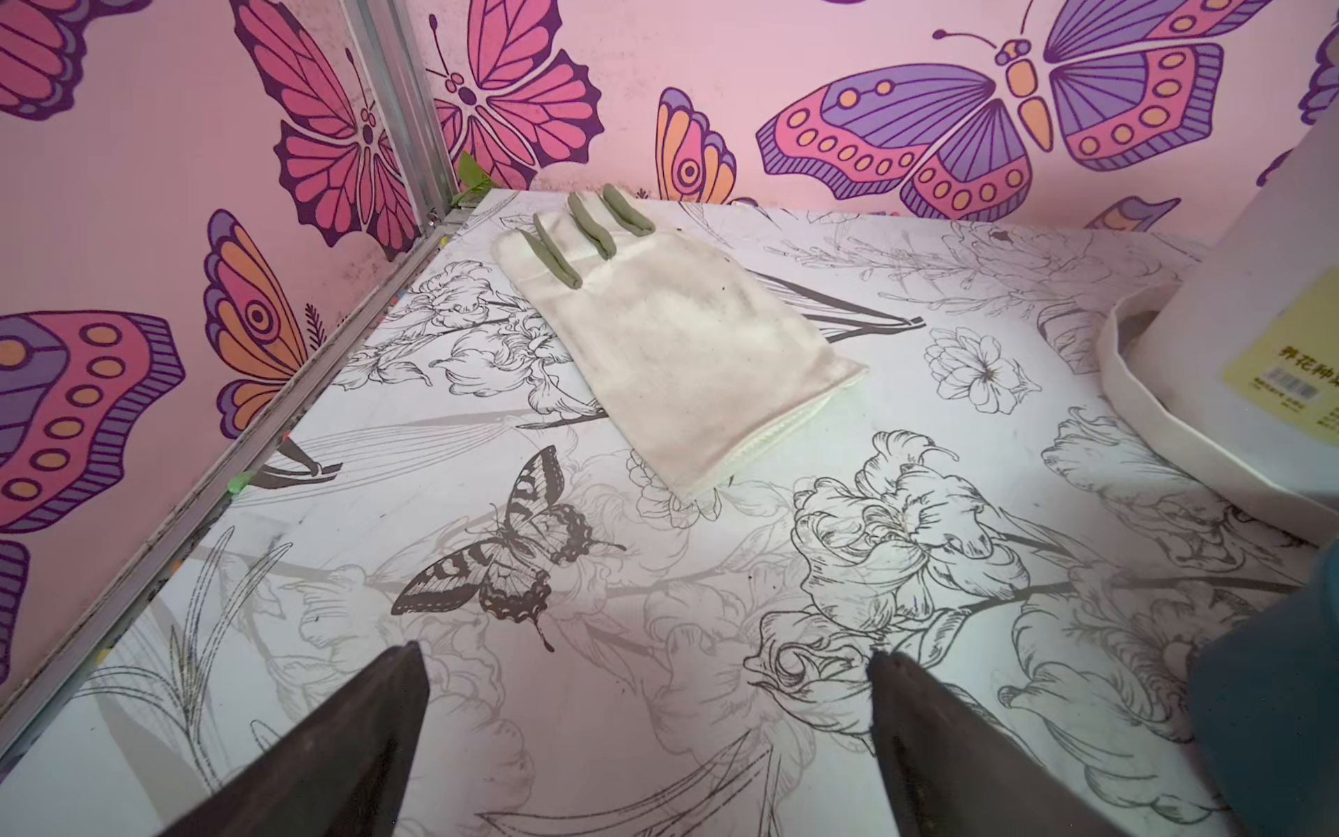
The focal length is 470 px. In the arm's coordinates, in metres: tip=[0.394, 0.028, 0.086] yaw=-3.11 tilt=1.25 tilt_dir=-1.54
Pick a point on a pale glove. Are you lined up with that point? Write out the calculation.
Pale glove: pixel (675, 348)
Spot straight below the gripper: (651, 762)
Error right in the picture ≈ 0.015 m
Error up in the picture ≈ 0.185 m
Picture right, in the arm's axes = (cos(yaw), sin(yaw)) = (cos(-3.11), sin(-3.11)) = (-1.000, -0.032)
Picture up, in the arm's axes = (-sin(yaw), cos(yaw)) = (0.032, -1.000)
Move = error right × picture right + error up × picture up = 0.015 × (-1.000, -0.032) + 0.185 × (0.032, -1.000) = (-0.009, -0.185) m
Target = tip + move = (0.394, 0.028) + (-0.009, -0.185) = (0.385, -0.157) m
Length of the move = √((-0.009)² + (-0.185)²) = 0.185 m
Lined up (within 0.02 m)? 0.185 ≥ 0.02, so no
